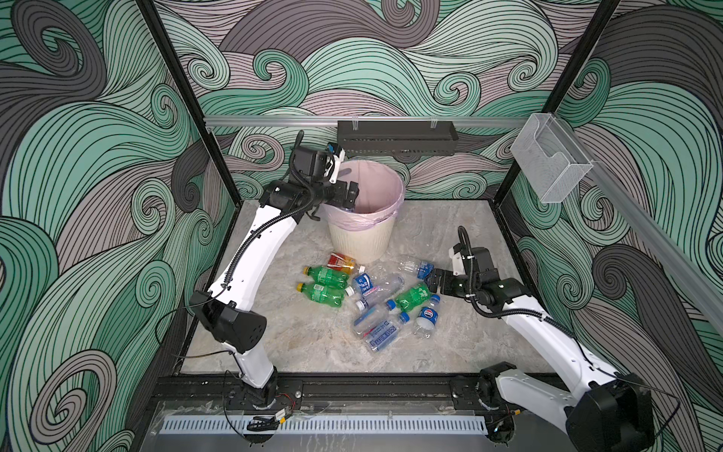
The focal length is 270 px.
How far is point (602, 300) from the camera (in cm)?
75.7
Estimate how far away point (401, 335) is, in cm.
84.9
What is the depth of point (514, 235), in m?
1.163
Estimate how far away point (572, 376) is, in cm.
43.1
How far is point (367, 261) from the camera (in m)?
0.996
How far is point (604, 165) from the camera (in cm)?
74.3
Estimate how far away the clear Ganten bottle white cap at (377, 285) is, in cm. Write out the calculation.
Opposite edges: (351, 285), (403, 285)
Physical size ~ 17.9 cm
Size in pixels = 403 - 351 = 52 px
Depth = focal length * physical size / size in pixels = 270 * 17.9 / 52 = 92.9 cm
